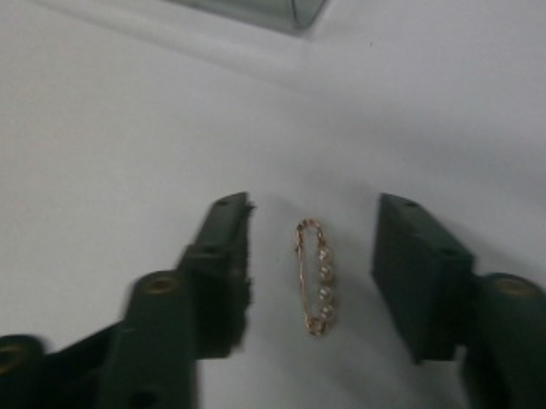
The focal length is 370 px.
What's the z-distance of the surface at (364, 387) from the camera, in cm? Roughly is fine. 11 cm
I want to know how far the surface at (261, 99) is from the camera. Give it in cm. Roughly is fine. 15 cm
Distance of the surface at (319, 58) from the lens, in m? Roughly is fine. 0.15 m
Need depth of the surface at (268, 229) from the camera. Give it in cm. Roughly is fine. 14 cm
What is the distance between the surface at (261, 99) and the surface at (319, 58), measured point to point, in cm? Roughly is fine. 3 cm
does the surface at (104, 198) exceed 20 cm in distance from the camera no
